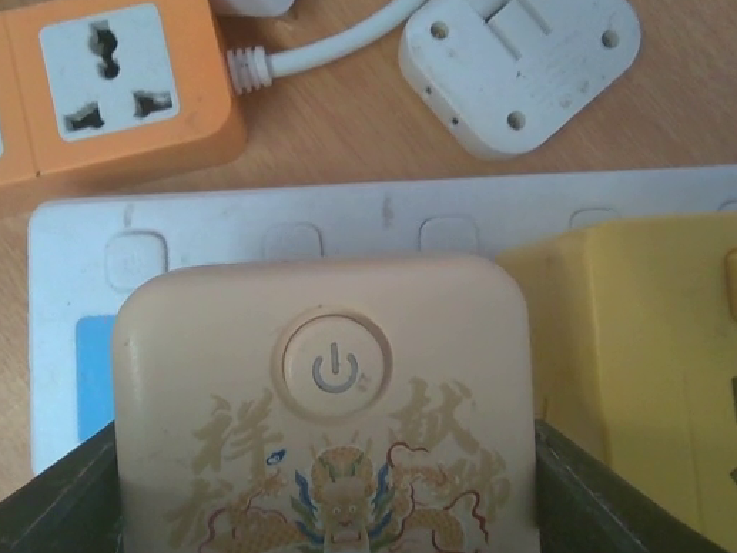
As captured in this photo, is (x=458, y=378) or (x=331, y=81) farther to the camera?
(x=331, y=81)

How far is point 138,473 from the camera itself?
0.218 feet

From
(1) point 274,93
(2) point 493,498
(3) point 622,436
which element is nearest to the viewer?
(2) point 493,498

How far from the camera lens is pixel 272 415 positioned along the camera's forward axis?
68 mm

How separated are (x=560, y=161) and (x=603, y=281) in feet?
0.337

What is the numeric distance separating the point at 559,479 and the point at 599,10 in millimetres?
156

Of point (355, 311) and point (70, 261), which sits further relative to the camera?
point (70, 261)

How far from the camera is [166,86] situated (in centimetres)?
14.8

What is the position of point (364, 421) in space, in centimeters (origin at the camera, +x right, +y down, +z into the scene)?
(-0.1, 1.8, 7.0)

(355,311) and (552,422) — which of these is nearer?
(355,311)

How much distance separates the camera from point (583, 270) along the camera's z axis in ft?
0.322

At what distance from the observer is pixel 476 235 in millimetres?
154

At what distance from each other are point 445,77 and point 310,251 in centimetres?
6.8

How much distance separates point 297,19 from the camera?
0.597ft

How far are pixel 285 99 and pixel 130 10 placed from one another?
5.3 cm

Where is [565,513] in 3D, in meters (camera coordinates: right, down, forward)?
(0.025, 0.030, 0.073)

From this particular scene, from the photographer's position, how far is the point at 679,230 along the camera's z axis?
97 mm

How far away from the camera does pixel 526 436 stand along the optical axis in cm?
7.5

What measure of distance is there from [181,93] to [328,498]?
12.0cm

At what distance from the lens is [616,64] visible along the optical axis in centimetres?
17.4

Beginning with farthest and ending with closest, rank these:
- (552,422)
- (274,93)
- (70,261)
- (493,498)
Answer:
(274,93) → (70,261) → (552,422) → (493,498)

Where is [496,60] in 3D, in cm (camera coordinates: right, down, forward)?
(3.9, -6.6, 17.0)

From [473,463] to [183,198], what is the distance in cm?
10.7
